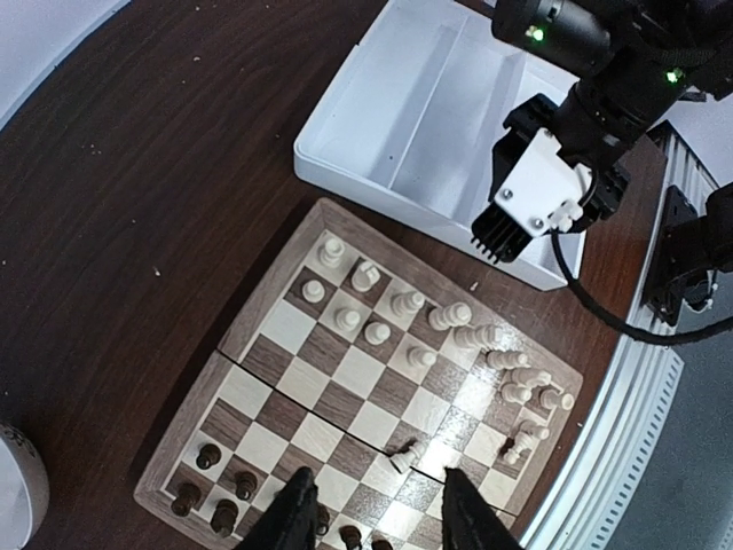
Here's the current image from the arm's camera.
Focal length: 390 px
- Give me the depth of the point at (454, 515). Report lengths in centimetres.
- 7.7 centimeters
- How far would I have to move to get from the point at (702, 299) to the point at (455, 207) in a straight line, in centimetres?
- 39.7 centimeters
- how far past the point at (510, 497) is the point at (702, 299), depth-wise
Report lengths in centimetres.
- 12.0 centimeters
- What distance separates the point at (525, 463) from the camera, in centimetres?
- 29.4 centimeters
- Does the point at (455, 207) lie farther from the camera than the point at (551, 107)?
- yes
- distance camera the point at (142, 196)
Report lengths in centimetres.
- 28.9 centimeters
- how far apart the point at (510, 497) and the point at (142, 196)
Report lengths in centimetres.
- 41.3 centimeters
